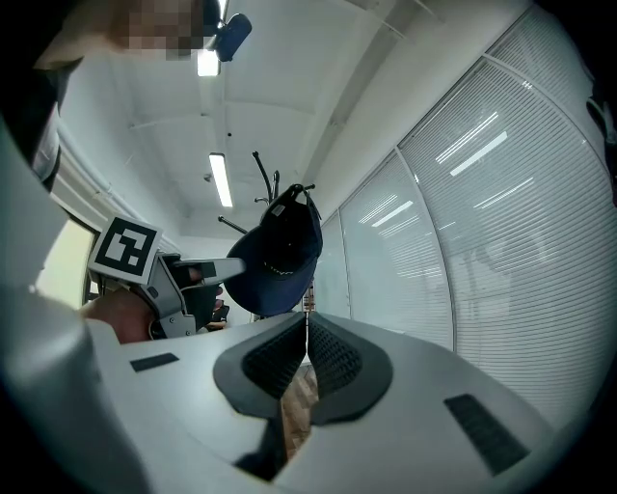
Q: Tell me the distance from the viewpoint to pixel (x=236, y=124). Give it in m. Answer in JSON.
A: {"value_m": 1.603}
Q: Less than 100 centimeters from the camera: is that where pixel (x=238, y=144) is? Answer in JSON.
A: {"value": false}
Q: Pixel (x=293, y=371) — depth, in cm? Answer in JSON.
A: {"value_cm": 8.2}
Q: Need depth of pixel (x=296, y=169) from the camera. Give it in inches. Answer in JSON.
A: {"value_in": 98.9}
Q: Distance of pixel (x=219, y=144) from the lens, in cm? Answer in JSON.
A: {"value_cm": 180.8}
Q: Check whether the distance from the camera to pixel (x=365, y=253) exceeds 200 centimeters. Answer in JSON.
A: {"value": false}
